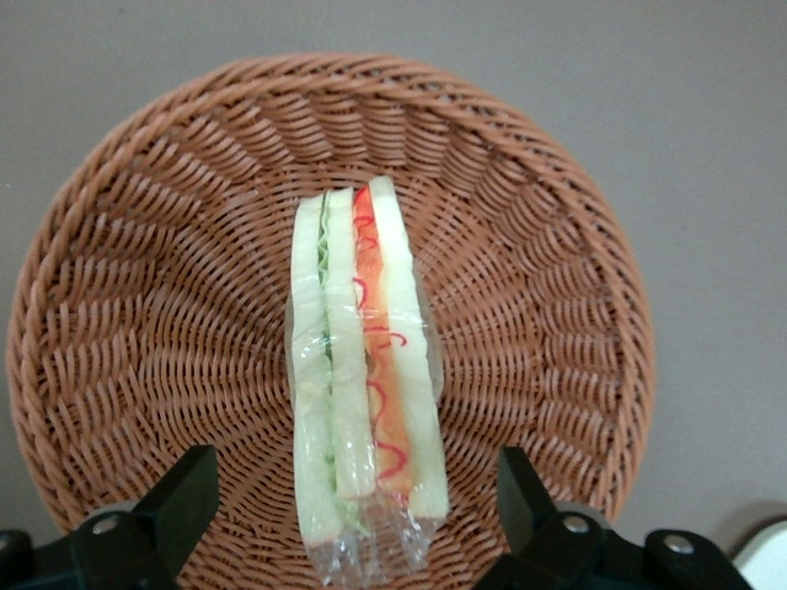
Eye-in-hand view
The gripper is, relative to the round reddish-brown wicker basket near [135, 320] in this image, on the right.
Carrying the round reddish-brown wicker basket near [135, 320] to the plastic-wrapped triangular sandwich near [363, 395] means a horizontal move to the right in the frame.
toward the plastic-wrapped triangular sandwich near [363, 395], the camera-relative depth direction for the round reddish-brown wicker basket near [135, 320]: closer
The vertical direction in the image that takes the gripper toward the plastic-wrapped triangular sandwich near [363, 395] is up.
